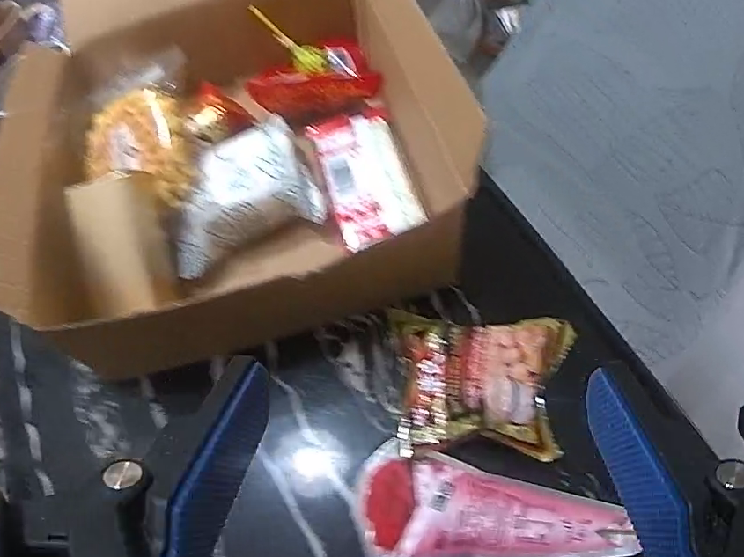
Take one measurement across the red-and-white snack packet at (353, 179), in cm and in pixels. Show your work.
Actual size ≈ 5.5 cm
Endpoints: (327, 190), (403, 161)
Size in the image = √((403 − 327)² + (190 − 161)²) = 81 px
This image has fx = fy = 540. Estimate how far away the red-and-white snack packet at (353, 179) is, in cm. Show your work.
Depth = focal length × actual size / size in the image = 540 × 5.5 / 81 = 36.7 cm
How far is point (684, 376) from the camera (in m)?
1.02
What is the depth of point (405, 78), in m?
0.32
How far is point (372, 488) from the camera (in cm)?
25.8
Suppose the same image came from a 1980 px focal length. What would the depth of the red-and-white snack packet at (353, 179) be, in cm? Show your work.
Depth = focal length × actual size / size in the image = 1980 × 5.5 / 81 = 134.4 cm
